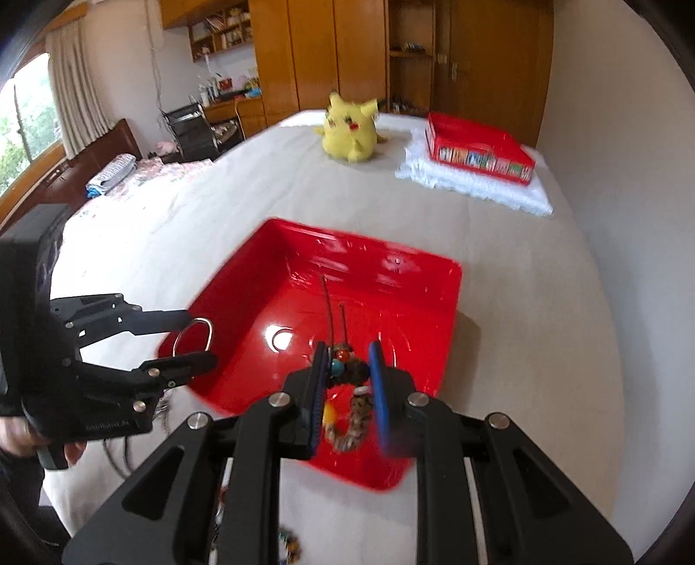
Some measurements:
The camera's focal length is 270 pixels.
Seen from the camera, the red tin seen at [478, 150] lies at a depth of 0.457 m.
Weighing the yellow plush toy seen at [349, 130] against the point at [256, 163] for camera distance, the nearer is the yellow plush toy seen at [349, 130].
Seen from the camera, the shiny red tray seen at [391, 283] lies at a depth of 0.317 m.
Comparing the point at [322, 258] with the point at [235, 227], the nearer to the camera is the point at [322, 258].
